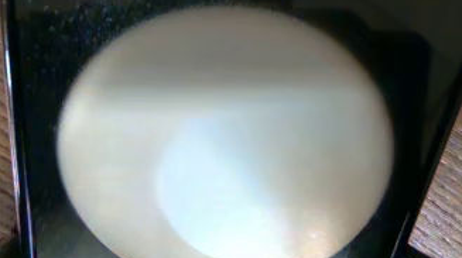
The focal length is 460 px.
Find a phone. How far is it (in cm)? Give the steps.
Location: (228, 158)
Endpoints: (9, 100), (461, 100)
Size in the image = 461 - 9 = 452 px
Real size ≈ 7.3 cm
Distance from the camera = focal length * real size / size in the image = 460 * 7.3 / 452 = 7.4 cm
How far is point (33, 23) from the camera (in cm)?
6.6
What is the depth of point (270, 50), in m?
0.065
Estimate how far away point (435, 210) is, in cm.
9.1
